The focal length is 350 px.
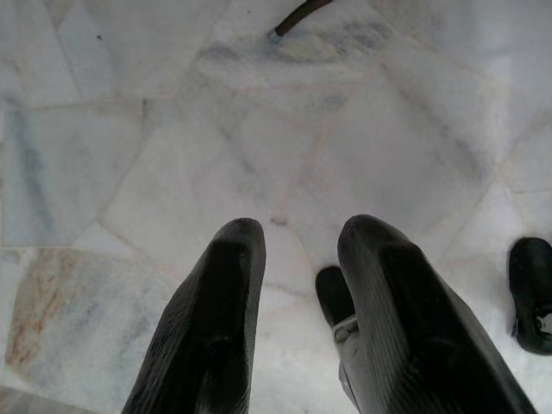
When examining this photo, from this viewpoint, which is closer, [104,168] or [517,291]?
[517,291]

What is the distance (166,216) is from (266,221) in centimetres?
21.2

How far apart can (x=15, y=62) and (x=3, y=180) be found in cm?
29.3

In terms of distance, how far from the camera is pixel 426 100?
668mm

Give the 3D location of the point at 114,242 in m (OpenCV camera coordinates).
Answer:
(-0.353, 0.075, 0.744)

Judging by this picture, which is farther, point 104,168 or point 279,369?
point 104,168

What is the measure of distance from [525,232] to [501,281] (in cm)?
9.8

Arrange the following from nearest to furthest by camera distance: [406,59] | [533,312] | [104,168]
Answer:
[533,312], [406,59], [104,168]

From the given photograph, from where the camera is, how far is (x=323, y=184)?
2.238ft

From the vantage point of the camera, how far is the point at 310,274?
675mm

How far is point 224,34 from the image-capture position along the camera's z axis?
74.4 cm

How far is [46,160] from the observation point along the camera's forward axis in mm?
814

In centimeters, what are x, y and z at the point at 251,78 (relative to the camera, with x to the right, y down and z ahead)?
(-5.9, -26.5, 72.0)

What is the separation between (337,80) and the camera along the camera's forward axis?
2.270ft

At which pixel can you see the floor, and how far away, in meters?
(345,129), 0.683 meters

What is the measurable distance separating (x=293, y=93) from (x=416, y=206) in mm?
324

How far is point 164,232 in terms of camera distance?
0.726 meters

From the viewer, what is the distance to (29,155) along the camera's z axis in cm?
82.5
